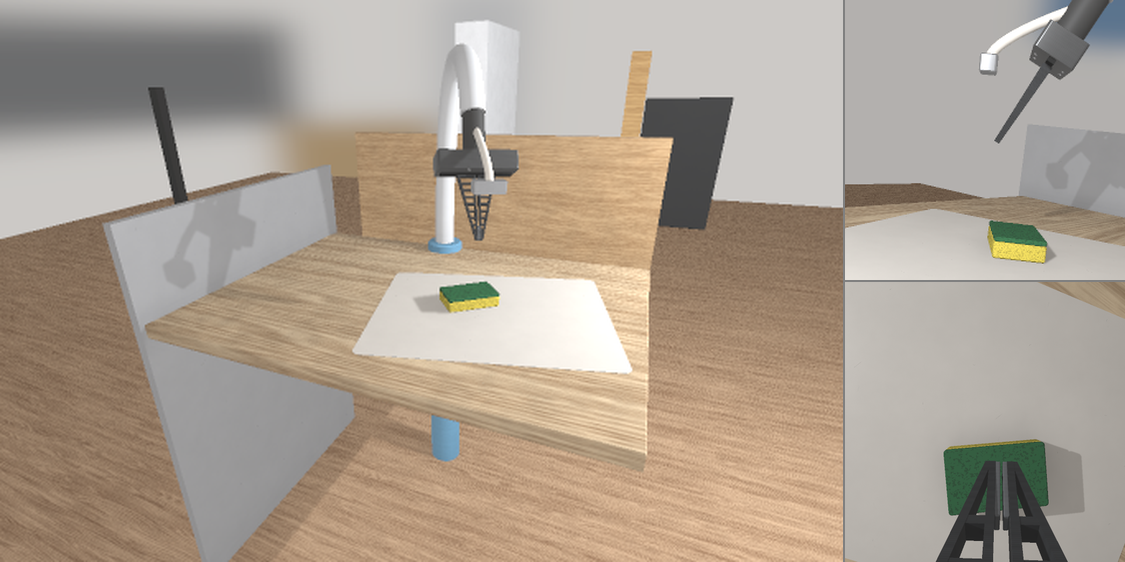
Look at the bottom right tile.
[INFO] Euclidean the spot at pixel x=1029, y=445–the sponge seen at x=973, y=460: 6.0 cm
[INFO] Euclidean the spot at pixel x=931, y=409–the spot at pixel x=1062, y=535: 21.6 cm
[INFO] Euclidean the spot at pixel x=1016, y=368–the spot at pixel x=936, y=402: 9.9 cm
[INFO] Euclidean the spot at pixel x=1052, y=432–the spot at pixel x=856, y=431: 22.2 cm
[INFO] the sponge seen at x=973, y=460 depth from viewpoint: 20.6 cm
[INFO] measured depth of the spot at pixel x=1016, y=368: 23.0 cm
